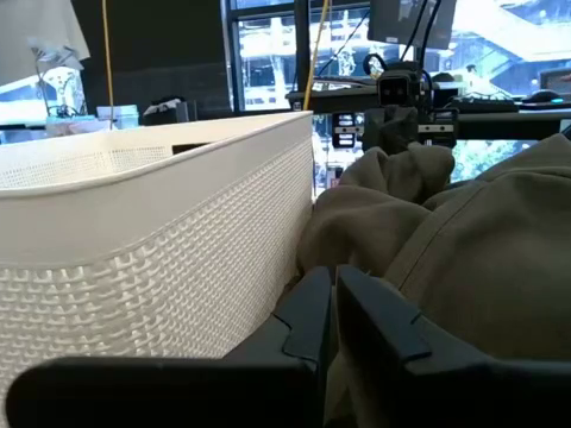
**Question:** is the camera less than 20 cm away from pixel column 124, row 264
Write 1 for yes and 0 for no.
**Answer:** 1

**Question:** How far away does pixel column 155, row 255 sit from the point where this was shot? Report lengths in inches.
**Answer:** 5.2 in, roughly.

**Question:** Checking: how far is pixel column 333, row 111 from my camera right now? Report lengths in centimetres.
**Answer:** It's about 123.9 cm away.

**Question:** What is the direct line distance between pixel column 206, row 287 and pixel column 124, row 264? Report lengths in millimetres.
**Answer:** My estimate is 57 mm.

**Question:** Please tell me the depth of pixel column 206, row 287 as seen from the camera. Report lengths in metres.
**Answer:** I'd estimate 0.174 m.

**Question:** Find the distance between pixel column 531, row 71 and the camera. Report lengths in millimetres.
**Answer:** The camera is 3418 mm from pixel column 531, row 71.

